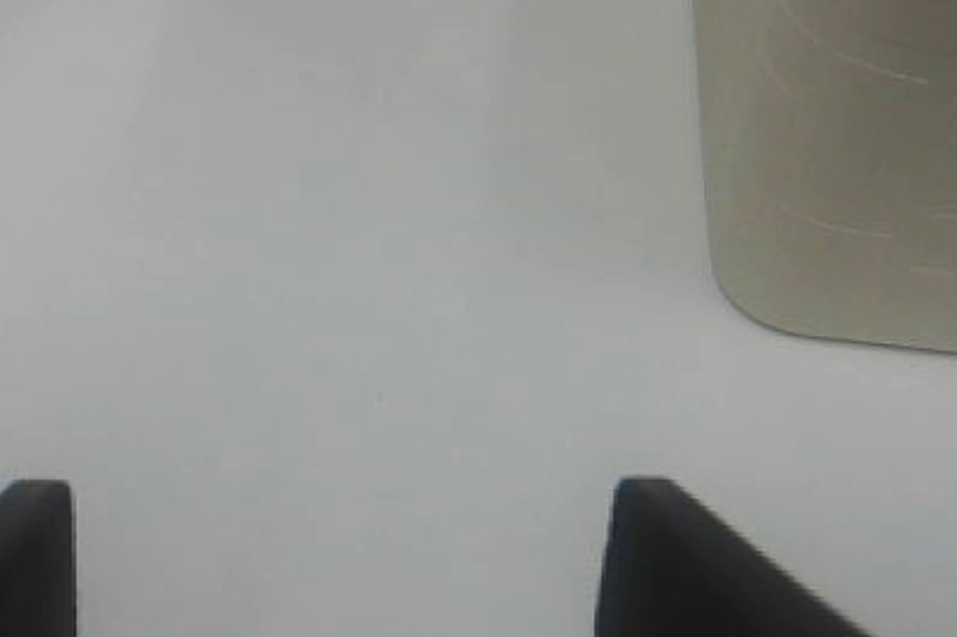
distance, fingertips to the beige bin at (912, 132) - 29.4cm.
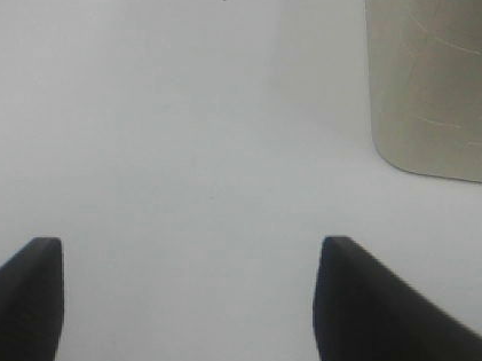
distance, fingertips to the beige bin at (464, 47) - 28.1cm.
